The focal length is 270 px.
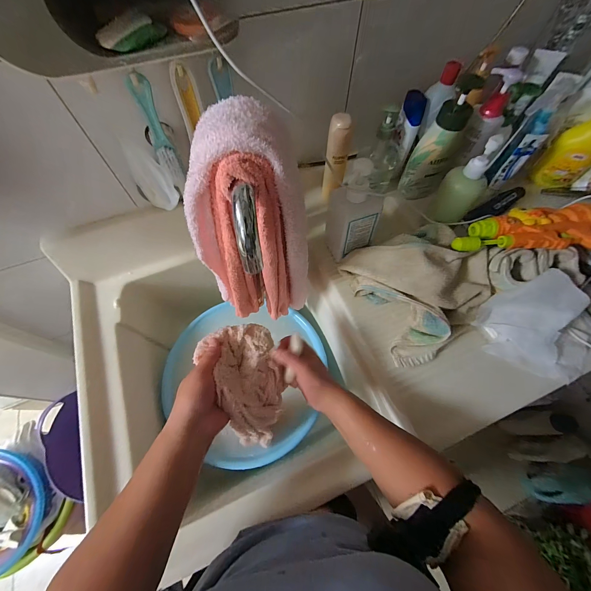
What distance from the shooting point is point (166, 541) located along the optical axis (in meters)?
0.282

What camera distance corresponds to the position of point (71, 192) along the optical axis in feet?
2.115

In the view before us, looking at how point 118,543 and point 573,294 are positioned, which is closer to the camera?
point 118,543

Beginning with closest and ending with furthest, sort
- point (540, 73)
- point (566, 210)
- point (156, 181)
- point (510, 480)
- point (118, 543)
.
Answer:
point (118, 543)
point (156, 181)
point (566, 210)
point (540, 73)
point (510, 480)

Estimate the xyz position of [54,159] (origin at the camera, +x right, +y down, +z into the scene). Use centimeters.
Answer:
(-51.3, -29.0, 57.5)

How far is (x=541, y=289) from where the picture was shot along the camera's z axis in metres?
0.426

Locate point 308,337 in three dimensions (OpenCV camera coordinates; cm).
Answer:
(2.9, 9.7, 61.7)

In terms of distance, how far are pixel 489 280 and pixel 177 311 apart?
647 mm

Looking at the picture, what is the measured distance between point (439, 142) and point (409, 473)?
0.530 meters

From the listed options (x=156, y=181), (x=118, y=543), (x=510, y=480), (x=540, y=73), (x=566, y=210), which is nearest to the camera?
(x=118, y=543)

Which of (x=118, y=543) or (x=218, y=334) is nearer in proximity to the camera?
(x=118, y=543)

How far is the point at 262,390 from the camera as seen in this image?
1.261 feet

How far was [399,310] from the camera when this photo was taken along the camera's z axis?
49.4 centimetres

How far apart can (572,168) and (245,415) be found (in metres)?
0.832

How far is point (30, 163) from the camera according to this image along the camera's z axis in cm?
54.8

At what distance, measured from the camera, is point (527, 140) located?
0.511 m

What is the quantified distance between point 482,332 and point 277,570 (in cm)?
45.9

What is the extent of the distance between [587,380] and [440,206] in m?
1.137

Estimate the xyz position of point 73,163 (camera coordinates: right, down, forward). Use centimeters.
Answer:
(-49.7, -29.7, 60.5)

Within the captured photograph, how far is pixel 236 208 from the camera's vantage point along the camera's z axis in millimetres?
254

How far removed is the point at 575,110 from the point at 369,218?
21.08 inches

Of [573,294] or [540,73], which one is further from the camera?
[540,73]

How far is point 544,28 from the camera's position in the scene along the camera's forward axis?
570mm
